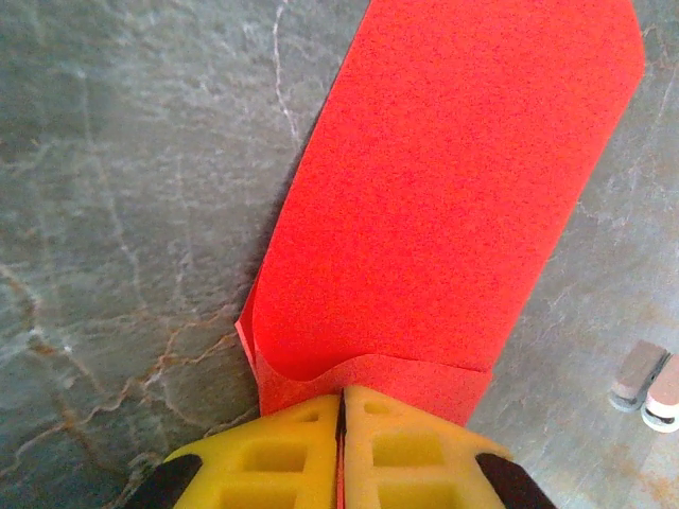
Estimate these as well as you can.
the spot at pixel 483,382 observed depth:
5 in
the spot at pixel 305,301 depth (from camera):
3 in
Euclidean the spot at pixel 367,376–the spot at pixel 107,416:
2 in
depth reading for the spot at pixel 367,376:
4 in
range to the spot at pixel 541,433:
8 in
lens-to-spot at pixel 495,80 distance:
4 in
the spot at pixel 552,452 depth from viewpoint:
9 in
